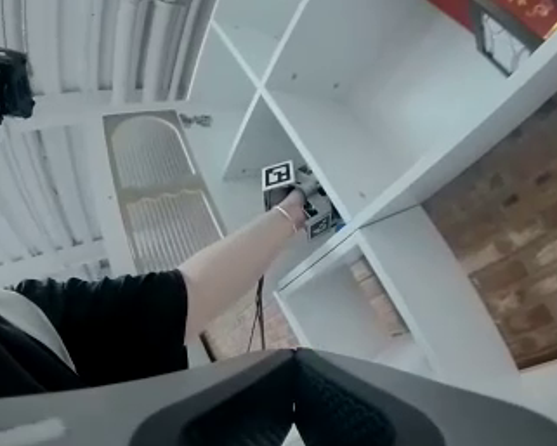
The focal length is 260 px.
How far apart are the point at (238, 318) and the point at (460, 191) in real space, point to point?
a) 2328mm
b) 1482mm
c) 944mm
b
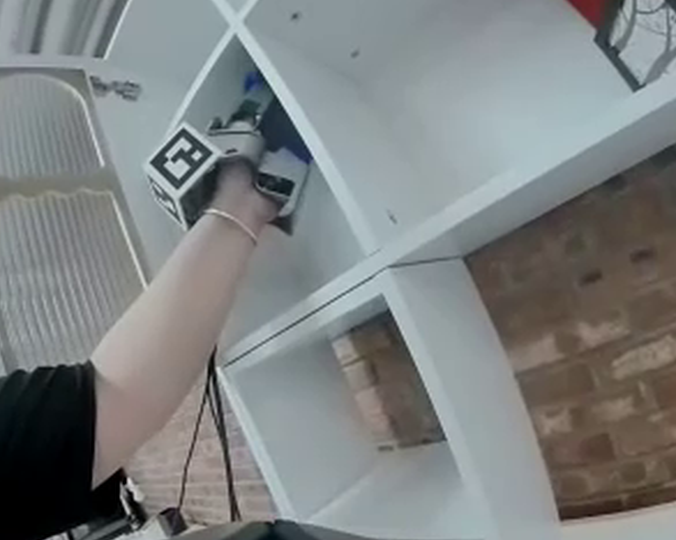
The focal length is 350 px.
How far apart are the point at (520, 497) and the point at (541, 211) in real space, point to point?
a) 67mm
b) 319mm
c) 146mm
b
